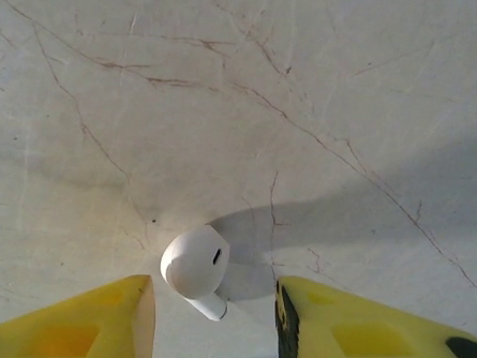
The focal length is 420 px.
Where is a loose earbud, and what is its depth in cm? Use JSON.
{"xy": [194, 264], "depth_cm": 9.2}
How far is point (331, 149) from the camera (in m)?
0.094
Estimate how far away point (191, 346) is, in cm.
12.6
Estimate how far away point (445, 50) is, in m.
0.085
